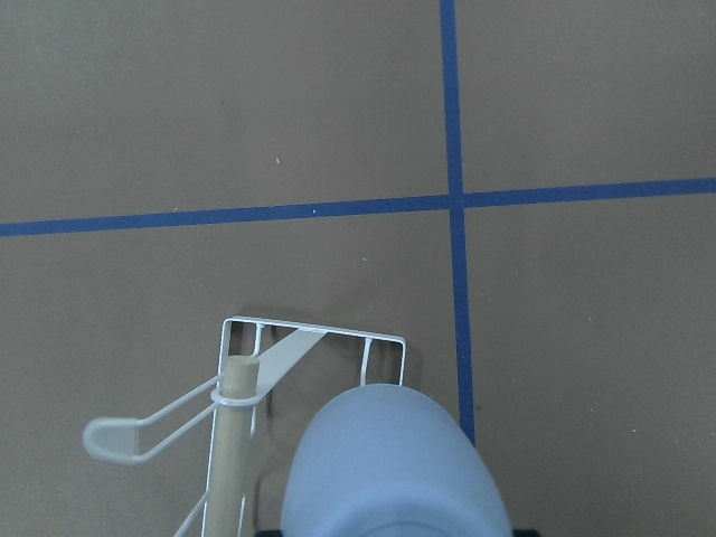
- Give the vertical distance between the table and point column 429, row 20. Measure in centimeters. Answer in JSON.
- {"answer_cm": 0.0}
